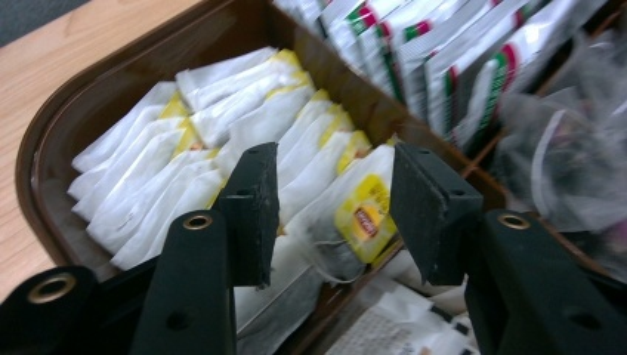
Q1. Report the depth value at the spot at (521, 209).
(1) 113 mm (2) 73 mm
A1. 1

Q2. Find the depth of the tea bag at (354, 218).
(1) 79 mm (2) 47 mm (3) 131 mm
A2. 3

Q3. Range to the spot at (530, 67)?
(1) 389 mm (2) 666 mm (3) 227 mm (4) 132 mm
A3. 4

Q4. Tell me the distance between the tea bag at (354, 218) and the spot at (374, 27).
(1) 84 mm (2) 173 mm (3) 41 mm
A4. 1

